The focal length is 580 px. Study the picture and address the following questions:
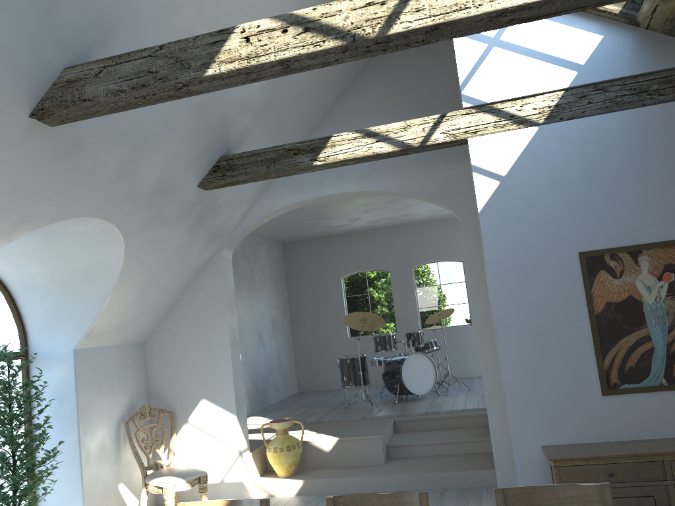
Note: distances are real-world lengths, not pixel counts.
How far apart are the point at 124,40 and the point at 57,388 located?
3.47 m

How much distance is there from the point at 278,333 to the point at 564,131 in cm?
734

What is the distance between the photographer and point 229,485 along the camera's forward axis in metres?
6.15

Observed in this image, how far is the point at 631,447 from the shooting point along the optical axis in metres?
3.95

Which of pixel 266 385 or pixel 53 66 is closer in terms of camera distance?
pixel 53 66

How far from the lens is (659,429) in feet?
13.5

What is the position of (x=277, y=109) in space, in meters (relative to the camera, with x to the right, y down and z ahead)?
(-0.55, -1.31, 5.34)

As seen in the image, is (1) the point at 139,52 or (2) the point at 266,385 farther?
(2) the point at 266,385

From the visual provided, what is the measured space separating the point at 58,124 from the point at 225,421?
3.82m

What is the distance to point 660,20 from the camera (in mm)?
4165

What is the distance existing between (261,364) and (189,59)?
734 centimetres

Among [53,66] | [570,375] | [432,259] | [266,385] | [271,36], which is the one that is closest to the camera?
[271,36]

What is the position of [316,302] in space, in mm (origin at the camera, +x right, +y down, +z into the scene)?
(-419, 961, 11444)

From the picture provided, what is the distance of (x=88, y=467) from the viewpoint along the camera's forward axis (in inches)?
211

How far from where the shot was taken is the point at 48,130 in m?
3.41

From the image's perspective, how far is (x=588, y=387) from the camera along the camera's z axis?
423 centimetres

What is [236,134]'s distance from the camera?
16.6ft

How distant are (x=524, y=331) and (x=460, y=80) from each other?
2030 mm

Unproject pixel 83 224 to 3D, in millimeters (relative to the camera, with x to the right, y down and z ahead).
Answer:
(-1943, -214, 4470)

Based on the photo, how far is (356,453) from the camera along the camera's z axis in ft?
21.6

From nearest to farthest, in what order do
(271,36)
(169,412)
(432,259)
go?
(271,36), (169,412), (432,259)

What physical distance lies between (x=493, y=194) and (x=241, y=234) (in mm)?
3021

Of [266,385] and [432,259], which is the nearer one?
[266,385]
